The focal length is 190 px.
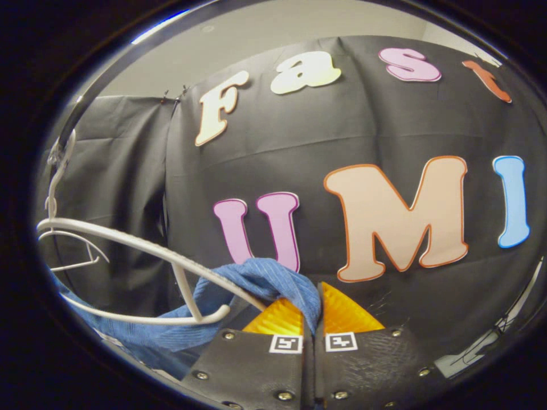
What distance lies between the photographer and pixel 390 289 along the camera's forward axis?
0.334 meters

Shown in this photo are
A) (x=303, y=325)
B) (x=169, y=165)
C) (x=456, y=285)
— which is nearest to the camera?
(x=303, y=325)

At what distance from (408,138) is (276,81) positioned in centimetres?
46.0

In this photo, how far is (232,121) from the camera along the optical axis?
54.4 cm

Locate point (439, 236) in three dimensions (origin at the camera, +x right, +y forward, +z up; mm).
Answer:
(361, 274, -79)

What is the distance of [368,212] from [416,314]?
37.4 centimetres

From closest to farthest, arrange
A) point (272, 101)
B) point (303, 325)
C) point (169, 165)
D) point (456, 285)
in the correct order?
1. point (303, 325)
2. point (456, 285)
3. point (272, 101)
4. point (169, 165)

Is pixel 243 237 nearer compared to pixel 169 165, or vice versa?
pixel 243 237

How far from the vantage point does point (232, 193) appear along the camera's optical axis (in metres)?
0.530

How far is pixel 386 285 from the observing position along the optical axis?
34.0cm

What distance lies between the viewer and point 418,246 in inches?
11.74

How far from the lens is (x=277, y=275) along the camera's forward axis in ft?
0.379

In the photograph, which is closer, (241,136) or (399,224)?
(399,224)

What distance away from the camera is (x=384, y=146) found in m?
0.331

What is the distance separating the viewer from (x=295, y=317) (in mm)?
85

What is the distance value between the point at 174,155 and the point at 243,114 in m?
0.397

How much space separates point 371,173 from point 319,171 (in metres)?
0.118

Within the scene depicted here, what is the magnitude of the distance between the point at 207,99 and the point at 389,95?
0.696 m

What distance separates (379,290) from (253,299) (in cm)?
39.2

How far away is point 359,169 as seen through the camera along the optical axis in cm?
34.2

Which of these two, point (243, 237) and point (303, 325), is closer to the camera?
point (303, 325)

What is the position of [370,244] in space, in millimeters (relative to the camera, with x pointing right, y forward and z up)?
(209, 348, -99)

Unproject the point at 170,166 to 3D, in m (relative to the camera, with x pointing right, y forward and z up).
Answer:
(-0.476, 0.713, 0.194)
